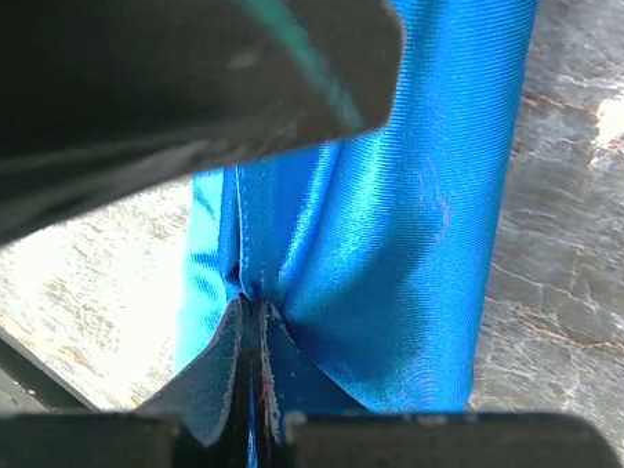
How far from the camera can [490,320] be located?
13.4 centimetres

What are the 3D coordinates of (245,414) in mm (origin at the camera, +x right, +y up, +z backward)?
(-9, -25, -75)

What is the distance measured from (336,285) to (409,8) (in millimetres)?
64

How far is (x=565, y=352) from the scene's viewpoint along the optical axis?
131 mm

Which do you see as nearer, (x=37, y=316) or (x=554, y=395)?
(x=554, y=395)

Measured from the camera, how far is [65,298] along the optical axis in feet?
0.614

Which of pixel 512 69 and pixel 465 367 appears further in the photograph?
pixel 465 367

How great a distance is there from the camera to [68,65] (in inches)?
1.42

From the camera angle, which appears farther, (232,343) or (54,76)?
(232,343)

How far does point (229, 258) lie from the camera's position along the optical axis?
0.459 feet

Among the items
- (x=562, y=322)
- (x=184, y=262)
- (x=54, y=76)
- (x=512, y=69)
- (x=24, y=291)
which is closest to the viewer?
(x=54, y=76)

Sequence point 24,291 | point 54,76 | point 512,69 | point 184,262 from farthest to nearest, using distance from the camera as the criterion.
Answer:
point 24,291 > point 184,262 > point 512,69 > point 54,76

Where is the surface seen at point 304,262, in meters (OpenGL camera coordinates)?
(-0.002, -0.007, -0.136)

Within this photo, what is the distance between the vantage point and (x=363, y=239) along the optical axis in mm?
127

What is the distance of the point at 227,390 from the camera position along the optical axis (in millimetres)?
85

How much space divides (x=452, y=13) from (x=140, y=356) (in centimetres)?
14.6

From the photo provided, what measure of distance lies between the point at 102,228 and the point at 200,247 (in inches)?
1.56

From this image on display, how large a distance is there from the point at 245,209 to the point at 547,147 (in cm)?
6.7

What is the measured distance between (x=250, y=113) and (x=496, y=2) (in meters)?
0.074

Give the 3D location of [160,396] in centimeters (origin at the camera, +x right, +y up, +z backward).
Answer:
(-2.4, -2.5, -8.2)

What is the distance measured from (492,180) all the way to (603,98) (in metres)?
0.025

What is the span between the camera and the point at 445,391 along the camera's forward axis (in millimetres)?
137

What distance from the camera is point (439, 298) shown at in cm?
12.7
